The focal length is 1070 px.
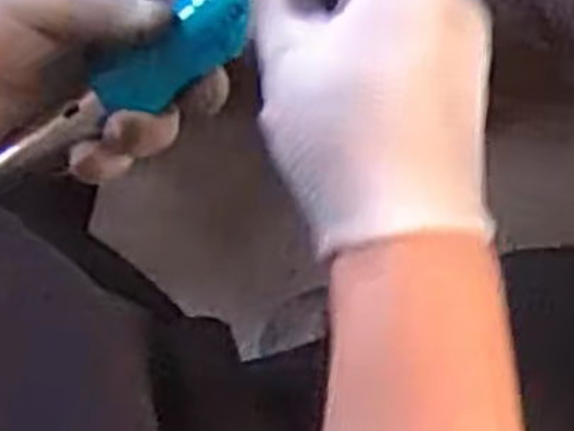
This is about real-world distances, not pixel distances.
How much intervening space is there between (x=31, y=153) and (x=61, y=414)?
0.164 metres

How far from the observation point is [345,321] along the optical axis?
321 millimetres

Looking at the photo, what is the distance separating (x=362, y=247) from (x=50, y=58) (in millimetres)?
177

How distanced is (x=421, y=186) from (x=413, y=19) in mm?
51

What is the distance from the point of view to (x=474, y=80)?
0.331 metres

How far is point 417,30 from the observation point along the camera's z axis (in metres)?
0.320

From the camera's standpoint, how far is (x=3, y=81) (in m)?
0.420

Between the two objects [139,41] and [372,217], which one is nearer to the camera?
[372,217]

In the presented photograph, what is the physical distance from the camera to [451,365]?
31.6 centimetres

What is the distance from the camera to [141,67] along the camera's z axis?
1.415ft

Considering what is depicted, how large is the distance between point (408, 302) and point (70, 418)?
0.104 m

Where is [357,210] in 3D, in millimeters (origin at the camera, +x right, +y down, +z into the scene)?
(21, -1, 314)

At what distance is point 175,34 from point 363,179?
0.486 ft

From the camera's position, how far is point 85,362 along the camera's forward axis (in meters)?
0.316

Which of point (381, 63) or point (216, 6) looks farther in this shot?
point (216, 6)

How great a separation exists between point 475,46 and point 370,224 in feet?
0.222

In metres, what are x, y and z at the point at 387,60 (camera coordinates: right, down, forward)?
(0.030, -0.046, 0.315)

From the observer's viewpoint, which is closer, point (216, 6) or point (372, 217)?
point (372, 217)

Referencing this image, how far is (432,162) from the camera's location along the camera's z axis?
31.5 centimetres

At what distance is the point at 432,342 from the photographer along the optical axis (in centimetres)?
31.6

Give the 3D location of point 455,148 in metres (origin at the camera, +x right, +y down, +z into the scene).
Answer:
(0.051, -0.020, 0.321)
